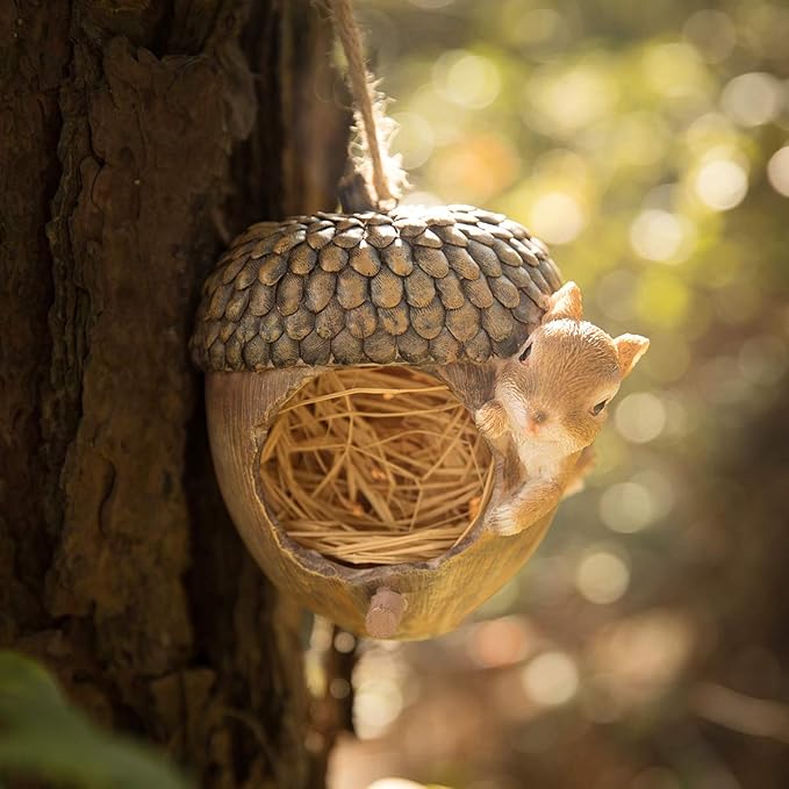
depth order the squirrel figurine vs the surface at (83,673) - farther = surface at (83,673)
measured distance the squirrel figurine @ (553,406) to the acorn cap @ (372,289) (cm) = 9
the surface at (0,408) depth (from camera) (cm) = 69
estimated depth of the acorn cap (cm) = 65
the surface at (546,410) observed depth (cm) = 63
lens-to-surface at (74,589) distance (cm) = 71
spatial distance the surface at (0,408) to the surface at (74,589) (cm) = 9
the surface at (546,410) / the surface at (83,673) distance (cm) = 26
